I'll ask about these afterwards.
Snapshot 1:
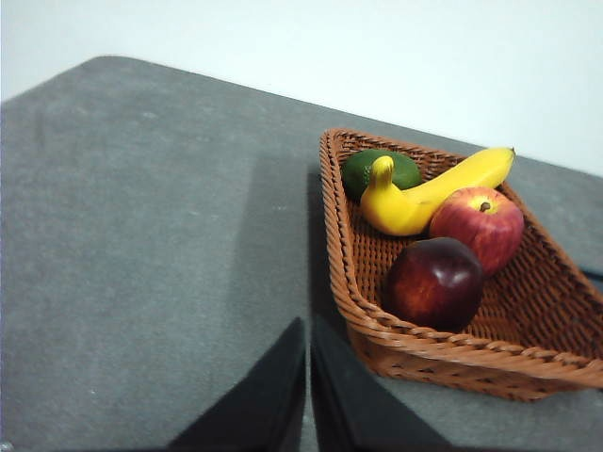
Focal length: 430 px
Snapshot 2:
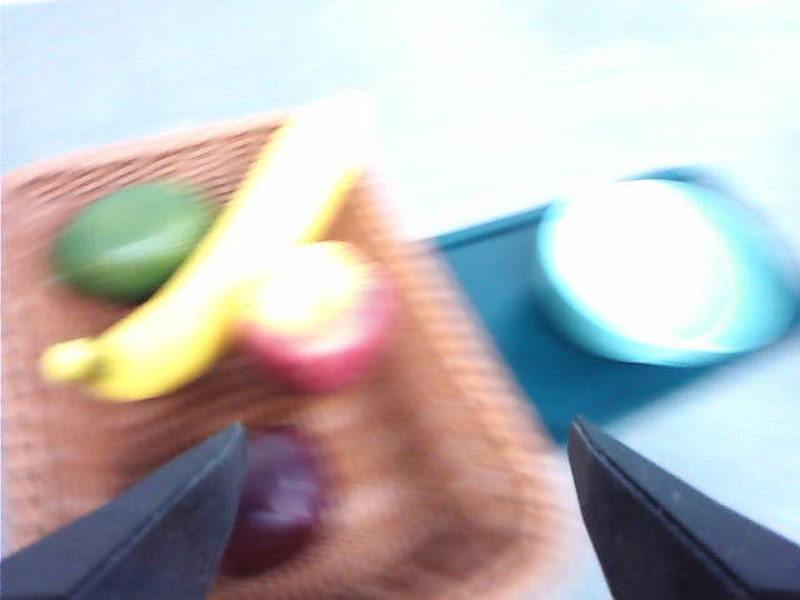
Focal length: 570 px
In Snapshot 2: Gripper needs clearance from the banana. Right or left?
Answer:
right
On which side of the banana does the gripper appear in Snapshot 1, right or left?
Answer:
left
